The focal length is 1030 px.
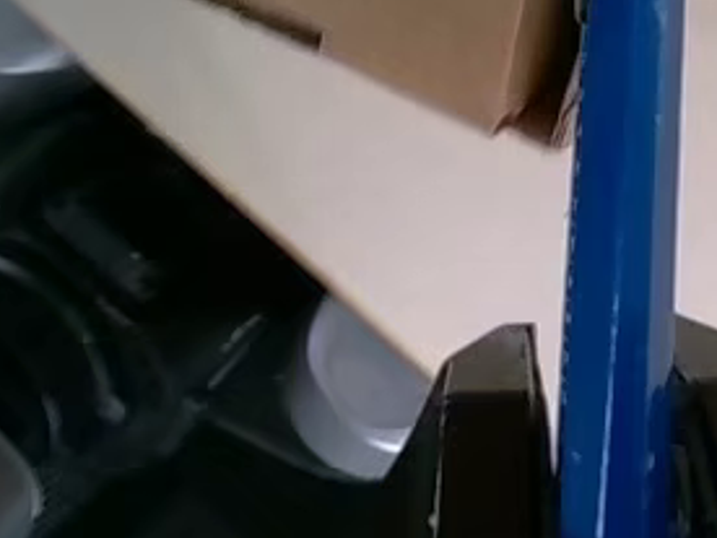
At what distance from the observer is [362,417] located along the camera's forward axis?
1.245 feet

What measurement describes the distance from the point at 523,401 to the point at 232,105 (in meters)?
0.191

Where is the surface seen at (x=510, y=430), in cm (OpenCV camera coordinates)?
(1.1, 1.1, 7.1)

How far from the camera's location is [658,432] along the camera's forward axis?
6.8cm

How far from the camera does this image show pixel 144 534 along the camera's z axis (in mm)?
396

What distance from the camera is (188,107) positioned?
26.0cm

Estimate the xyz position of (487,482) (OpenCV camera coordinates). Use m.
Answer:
(0.009, 0.014, 0.068)

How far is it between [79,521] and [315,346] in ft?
0.353

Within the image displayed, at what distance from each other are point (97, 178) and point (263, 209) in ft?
0.560

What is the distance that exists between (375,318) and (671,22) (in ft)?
0.623

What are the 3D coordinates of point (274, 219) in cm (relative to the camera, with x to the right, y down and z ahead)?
(-2.0, -1.2, 26.4)

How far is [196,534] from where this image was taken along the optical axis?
0.398 meters

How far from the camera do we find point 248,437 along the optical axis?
410 millimetres

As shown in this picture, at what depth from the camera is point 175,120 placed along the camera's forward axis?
0.863 feet

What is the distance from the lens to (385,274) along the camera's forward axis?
252 mm

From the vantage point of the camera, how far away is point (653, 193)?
0.233 feet
